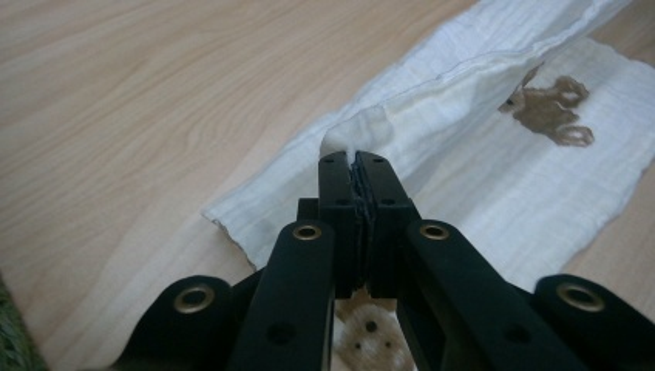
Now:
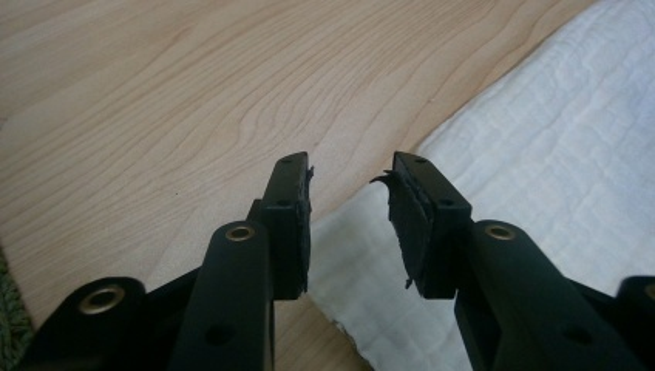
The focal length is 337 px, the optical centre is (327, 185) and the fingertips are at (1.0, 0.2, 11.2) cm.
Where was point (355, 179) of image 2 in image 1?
[274, 172]
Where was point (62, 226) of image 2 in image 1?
[37, 221]
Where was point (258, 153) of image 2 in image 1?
[202, 158]
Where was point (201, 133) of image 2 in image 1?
[155, 144]
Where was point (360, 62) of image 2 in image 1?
[287, 84]
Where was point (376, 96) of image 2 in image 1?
[298, 111]
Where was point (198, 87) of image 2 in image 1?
[153, 107]
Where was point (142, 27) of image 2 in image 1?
[106, 59]
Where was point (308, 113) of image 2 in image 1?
[243, 126]
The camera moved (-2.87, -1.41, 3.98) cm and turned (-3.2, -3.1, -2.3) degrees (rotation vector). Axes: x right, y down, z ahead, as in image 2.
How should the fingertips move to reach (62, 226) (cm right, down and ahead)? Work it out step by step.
In image 1: (37, 221)
Lens distortion: small
With the camera's turn undone = (37, 221) rotated by (3.2, 3.1, 2.3) degrees = (67, 190)
Parallax in y = 190 - 226 = -36 px
Pixels from centre = 190 - 185 = 5 px
Depth = (focal length * move down - pixels from centre * move ahead) / parallax = (337 * (-1.41) - 5 * 3.98) / (-36) = (-475.17 - 19.9) / (-36) = -495.07 / (-36) = 13.8 cm
Right of the camera = (x - centre x) * depth / focal length = (62 - 327) * 13.8 / 337 = -10.9 cm
Down from the camera = (y - centre y) * depth / focal length = (226 - 185) * 13.8 / 337 = 1.7 cm
From the fingertips = (right, down, depth) - fingertips = (-10.9, 1.7, 13.8) - (1.0, 0.2, 11.2) = (-11.9, 1.5, 2.6) cm
If I closed now, would that point be between the fingertips? no
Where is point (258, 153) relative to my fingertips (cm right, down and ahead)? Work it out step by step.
In image 1: (202, 158)
Lens distortion: small
With the camera's turn undone = (202, 158) rotated by (3.2, 3.1, 2.3) degrees = (223, 135)
Parallax in x = 223 - 258 = -35 px
Pixels from centre = 223 - 327 = -104 px
Depth = (focal length * move right - pixels from centre * move ahead) / parallax = (337 * (-2.87) - (-104) * 3.98) / (-35) = (-967.19 - (-413.92)) / (-35) = -553.27 / (-35) = 15.8 cm
Right of the camera = (x - centre x) * depth / focal length = (258 - 327) * 15.8 / 337 = -3.2 cm
Down from the camera = (y - centre y) * depth / focal length = (153 - 185) * 15.8 / 337 = -1.5 cm
From the fingertips = (right, down, depth) - fingertips = (-3.2, -1.5, 15.8) - (1.0, 0.2, 11.2) = (-4.2, -1.7, 4.6) cm
If I closed now, would that point be between the fingertips? no
